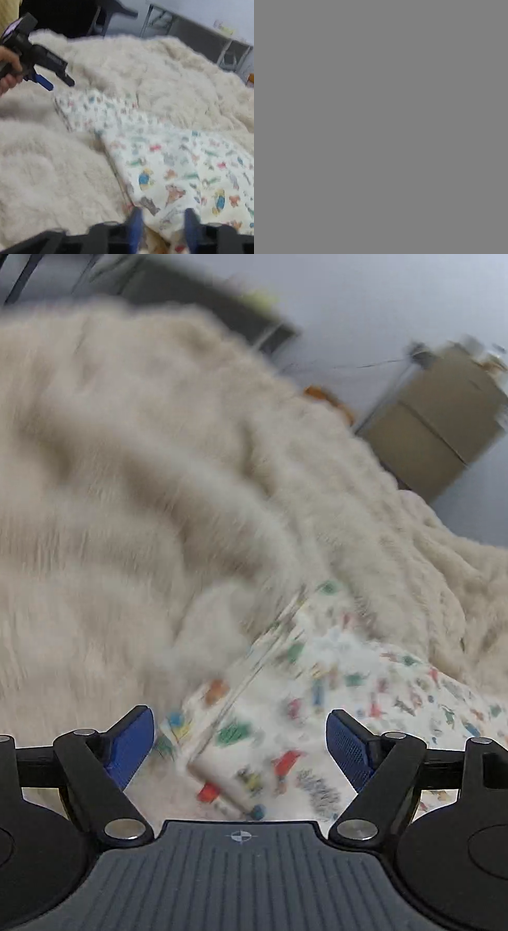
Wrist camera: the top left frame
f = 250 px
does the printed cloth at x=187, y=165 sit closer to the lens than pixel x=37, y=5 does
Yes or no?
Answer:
Yes.
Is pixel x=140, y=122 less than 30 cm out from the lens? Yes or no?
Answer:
No.
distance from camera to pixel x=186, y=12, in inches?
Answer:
95.8 in.
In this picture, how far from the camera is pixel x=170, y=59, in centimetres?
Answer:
129.3 cm.
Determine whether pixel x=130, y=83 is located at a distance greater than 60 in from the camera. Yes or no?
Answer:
No.
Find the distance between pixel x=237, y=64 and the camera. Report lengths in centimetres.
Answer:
201.9 cm.
